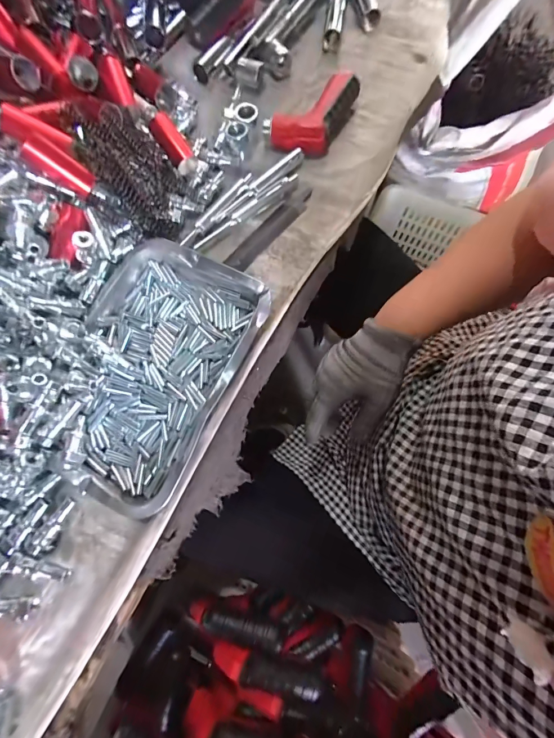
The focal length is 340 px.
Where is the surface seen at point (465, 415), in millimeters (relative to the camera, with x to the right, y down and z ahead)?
(128, 32, 229)

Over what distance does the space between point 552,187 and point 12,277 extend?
18.04 inches

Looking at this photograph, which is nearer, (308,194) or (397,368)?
(397,368)

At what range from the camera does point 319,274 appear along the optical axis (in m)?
0.387

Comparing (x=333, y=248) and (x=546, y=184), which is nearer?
(x=546, y=184)

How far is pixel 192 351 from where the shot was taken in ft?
1.190

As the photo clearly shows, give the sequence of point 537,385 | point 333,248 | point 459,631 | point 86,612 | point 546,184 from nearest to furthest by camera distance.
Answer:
point 537,385 → point 459,631 → point 546,184 → point 86,612 → point 333,248

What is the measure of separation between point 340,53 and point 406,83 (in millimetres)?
107

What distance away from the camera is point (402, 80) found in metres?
0.479

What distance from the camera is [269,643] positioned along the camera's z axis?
42.1 cm

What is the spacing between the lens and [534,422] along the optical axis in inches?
6.55

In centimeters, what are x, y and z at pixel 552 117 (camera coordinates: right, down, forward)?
(45.4, -41.4, 55.5)

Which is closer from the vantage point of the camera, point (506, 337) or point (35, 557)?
point (506, 337)

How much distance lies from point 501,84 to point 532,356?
3.013 feet

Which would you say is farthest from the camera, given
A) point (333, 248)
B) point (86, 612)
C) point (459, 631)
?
point (333, 248)

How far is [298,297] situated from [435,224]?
654mm

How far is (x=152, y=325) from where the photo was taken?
37.3cm

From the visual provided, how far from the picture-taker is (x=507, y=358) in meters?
0.200

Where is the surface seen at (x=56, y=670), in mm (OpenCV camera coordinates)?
(-186, 255, 284)

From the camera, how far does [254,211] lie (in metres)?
0.412

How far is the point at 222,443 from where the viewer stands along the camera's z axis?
1.140ft

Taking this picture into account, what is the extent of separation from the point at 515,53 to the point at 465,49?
33.8 centimetres

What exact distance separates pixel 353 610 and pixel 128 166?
2.018 ft
